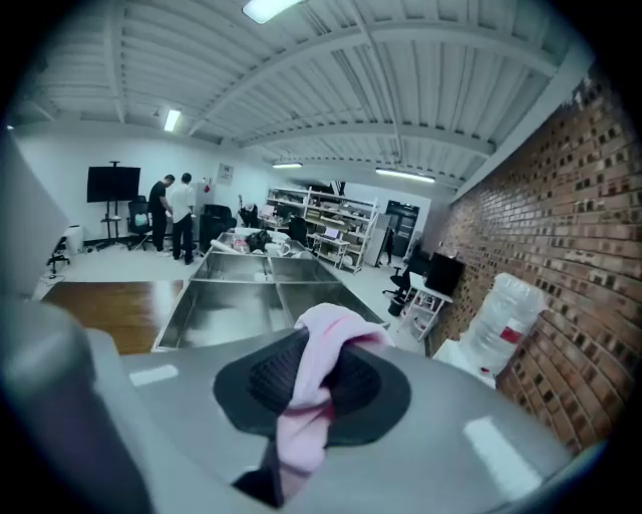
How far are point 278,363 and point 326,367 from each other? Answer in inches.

1.3

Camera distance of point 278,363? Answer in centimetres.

6.8

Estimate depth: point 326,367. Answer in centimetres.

8.2

